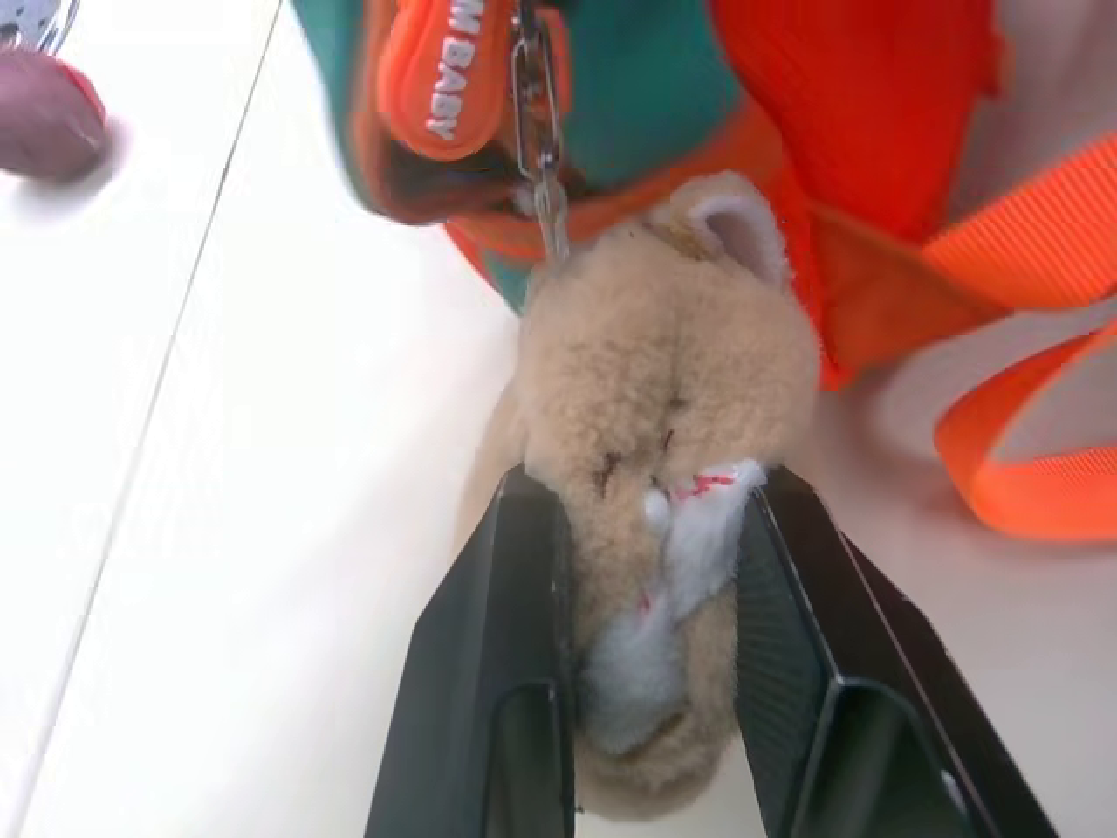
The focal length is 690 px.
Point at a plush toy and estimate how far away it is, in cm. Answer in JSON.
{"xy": [655, 439], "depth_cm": 8.2}
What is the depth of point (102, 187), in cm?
37.9
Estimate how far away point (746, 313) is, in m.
0.087
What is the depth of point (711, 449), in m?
0.081
